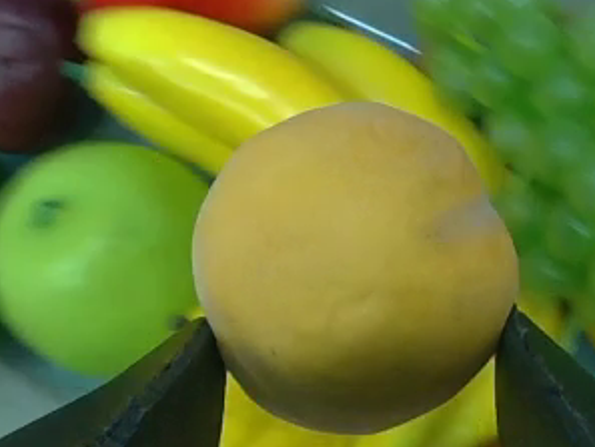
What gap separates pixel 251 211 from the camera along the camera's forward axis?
0.133 meters

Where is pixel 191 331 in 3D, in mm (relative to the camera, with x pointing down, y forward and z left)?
(18, 136, 17)

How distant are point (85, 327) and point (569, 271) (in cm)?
14.8

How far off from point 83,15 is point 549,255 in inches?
7.63

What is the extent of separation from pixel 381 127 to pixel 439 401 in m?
0.050

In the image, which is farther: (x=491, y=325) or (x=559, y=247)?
(x=559, y=247)

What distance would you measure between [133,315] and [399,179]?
14.4cm

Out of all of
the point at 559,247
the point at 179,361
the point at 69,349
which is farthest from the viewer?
the point at 69,349

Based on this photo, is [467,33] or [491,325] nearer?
[491,325]

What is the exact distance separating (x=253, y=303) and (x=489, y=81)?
129 mm

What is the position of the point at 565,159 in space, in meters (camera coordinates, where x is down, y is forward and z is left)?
(-0.017, 0.201, -0.070)

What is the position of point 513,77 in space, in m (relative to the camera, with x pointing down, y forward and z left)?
(-0.042, 0.223, -0.062)

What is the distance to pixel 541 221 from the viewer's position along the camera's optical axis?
8.42 inches

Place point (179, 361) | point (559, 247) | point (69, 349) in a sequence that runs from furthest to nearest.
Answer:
point (69, 349)
point (559, 247)
point (179, 361)

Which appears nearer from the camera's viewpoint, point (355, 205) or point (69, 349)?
point (355, 205)

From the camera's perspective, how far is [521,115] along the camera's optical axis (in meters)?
0.219

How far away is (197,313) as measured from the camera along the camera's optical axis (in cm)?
25.8

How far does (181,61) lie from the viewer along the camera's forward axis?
0.795 feet

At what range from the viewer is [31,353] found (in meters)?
0.327

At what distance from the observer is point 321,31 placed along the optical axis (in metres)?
0.282

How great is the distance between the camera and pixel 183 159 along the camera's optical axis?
0.911ft

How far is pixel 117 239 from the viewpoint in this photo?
0.824 ft

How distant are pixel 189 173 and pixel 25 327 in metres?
0.072
